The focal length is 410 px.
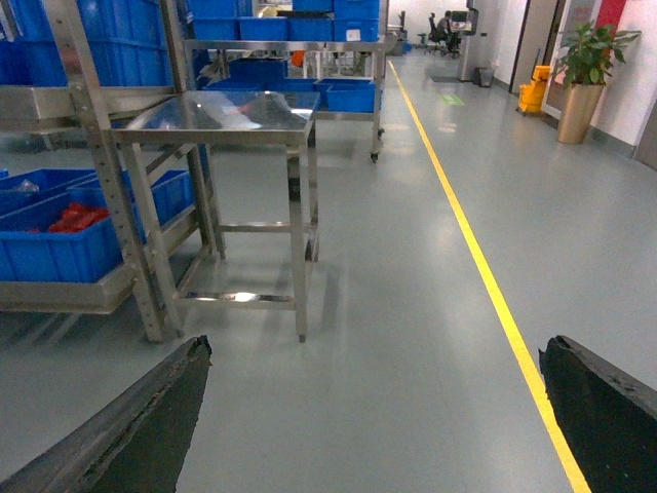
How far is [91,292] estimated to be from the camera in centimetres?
123.5

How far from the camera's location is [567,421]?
0.091 m

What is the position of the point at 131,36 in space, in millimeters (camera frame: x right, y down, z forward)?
(-700, -757, 1422)

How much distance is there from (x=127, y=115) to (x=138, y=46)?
1.164 ft

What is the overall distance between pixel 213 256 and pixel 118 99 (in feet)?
3.286

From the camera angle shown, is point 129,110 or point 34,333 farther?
point 34,333

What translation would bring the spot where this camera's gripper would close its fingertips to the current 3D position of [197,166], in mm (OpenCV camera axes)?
(-603, -407, 1690)

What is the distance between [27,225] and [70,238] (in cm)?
37.1

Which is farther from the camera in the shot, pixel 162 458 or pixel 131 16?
pixel 131 16

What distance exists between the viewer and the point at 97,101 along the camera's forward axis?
1.081m

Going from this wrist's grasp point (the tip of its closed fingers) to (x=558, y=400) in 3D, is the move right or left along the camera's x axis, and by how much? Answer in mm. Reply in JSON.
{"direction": "right", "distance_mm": 42}

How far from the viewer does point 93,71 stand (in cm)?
106.2

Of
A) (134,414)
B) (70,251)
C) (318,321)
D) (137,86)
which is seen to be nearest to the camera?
(134,414)

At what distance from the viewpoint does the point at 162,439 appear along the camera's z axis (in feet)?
0.255

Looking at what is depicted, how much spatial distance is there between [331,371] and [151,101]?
43.87 inches

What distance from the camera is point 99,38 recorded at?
1322 millimetres

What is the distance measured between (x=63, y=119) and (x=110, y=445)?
1.238 meters

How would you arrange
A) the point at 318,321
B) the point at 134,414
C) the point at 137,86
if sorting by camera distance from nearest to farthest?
the point at 134,414
the point at 137,86
the point at 318,321

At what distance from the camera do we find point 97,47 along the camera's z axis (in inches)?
52.42

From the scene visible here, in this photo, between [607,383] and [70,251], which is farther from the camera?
[70,251]

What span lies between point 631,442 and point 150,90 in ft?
5.582

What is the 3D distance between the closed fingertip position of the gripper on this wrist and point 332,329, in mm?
1535

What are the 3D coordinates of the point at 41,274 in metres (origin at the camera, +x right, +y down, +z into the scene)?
(-0.890, 0.059, 1.251)

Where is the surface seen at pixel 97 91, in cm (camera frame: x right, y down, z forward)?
(-62.3, -42.9, 108.0)

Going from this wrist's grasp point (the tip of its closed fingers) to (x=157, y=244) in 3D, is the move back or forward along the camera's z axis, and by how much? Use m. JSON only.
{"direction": "forward", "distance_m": 1.246}

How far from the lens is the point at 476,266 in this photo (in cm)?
201.7

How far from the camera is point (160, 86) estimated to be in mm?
1572
